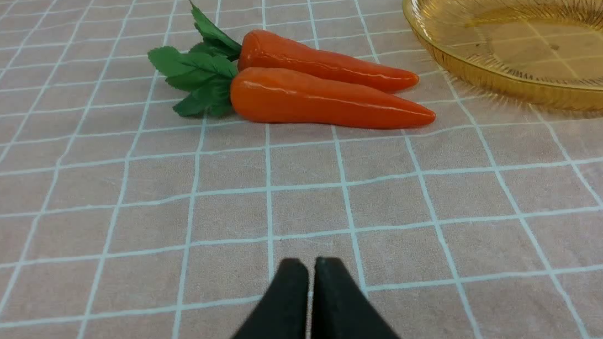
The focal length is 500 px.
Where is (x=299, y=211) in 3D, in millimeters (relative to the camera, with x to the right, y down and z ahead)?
(-1, 25, 296)

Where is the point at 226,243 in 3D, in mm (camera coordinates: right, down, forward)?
(-42, 42, 282)

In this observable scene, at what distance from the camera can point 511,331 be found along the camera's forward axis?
0.231 metres

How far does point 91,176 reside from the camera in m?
0.333

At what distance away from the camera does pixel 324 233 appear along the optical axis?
282 mm

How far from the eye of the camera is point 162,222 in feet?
0.974

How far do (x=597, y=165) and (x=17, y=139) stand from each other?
399mm

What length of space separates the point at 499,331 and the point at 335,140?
161 mm

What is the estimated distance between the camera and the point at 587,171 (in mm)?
306

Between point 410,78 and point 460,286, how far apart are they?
0.178 metres

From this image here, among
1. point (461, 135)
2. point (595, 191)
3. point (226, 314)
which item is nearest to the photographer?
point (226, 314)

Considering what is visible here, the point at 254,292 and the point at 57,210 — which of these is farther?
the point at 57,210

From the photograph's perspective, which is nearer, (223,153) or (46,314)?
(46,314)

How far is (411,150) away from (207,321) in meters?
0.170

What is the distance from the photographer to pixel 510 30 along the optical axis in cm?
44.2

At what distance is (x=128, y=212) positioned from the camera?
30.5cm

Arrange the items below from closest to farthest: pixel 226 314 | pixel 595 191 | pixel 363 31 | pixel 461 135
pixel 226 314, pixel 595 191, pixel 461 135, pixel 363 31

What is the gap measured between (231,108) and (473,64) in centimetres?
17.5

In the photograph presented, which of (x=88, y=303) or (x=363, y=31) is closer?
(x=88, y=303)

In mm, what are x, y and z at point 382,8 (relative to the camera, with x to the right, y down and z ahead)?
(81, -162, 500)

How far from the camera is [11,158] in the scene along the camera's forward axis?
35.6 centimetres

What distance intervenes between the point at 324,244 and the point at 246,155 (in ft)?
0.309

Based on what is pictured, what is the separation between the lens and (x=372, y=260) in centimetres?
26.6
